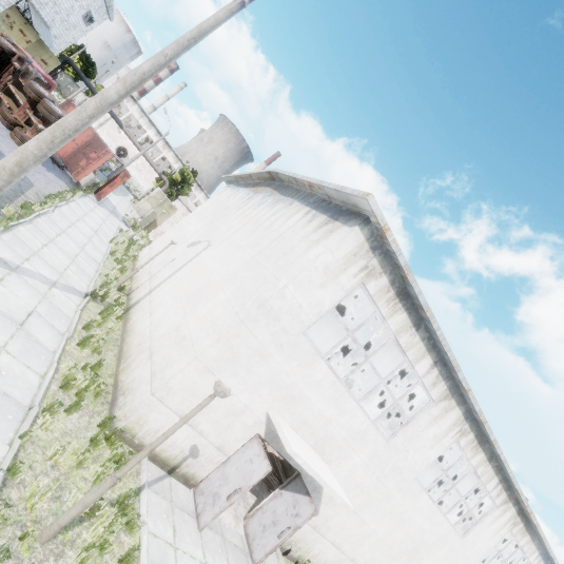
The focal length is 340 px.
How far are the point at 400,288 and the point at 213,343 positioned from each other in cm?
526

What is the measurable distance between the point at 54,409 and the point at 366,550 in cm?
1233

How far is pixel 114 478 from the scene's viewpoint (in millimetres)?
4858

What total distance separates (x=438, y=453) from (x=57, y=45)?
146 ft

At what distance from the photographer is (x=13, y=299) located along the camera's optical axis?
7794mm

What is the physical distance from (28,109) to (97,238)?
25.8ft

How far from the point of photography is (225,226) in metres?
15.1

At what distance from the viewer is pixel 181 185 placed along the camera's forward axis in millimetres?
44654

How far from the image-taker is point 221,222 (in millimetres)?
15846

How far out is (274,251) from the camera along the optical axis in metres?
9.94

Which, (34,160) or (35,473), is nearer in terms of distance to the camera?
(35,473)

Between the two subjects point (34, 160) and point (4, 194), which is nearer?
point (34, 160)

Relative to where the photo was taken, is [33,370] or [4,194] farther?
[4,194]

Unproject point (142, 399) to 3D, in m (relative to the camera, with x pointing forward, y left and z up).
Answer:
(7.79, 3.25, -2.71)

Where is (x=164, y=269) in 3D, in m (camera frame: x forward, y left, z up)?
(15.30, 5.41, 0.61)

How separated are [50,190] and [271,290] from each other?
14533mm

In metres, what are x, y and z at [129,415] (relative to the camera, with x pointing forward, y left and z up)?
(7.74, 3.55, -3.08)

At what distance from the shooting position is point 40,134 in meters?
6.86

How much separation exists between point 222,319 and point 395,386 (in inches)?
845

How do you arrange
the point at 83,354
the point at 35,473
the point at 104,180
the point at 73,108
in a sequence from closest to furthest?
the point at 35,473 < the point at 83,354 < the point at 73,108 < the point at 104,180

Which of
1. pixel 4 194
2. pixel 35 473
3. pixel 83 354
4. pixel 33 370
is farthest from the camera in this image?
pixel 4 194

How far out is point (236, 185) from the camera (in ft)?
68.4

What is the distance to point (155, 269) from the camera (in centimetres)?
1629
